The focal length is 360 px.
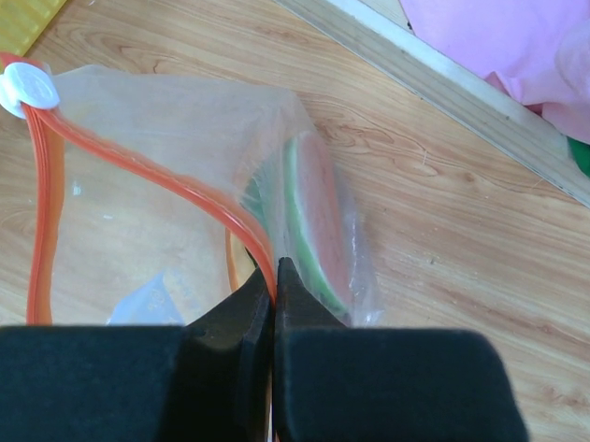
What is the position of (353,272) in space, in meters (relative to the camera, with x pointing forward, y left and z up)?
(0.349, -0.056, -0.049)

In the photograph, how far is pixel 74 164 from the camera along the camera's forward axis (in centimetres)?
35.9

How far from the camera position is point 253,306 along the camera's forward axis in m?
0.093

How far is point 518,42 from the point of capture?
1.127 ft

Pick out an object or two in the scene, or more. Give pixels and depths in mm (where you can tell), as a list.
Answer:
- white slider (25, 89): 117 mm
- zip-top bag (165, 198): 355 mm
- red-green watermelon wedge (310, 217)

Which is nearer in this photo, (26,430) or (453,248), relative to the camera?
(26,430)

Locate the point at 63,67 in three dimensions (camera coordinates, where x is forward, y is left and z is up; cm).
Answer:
(36.4, 23.6, 15.6)

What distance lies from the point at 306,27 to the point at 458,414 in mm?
392

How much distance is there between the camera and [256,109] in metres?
0.357

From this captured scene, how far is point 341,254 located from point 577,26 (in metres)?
0.307

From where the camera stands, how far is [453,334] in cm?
3.4

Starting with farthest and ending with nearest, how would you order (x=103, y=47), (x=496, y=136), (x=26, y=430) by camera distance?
1. (x=103, y=47)
2. (x=496, y=136)
3. (x=26, y=430)

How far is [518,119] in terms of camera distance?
0.299 m

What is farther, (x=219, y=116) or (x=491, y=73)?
(x=219, y=116)

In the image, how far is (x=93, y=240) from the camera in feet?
1.165

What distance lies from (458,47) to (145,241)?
357mm

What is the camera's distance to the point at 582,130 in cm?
24.7

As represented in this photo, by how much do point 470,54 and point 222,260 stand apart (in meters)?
0.310
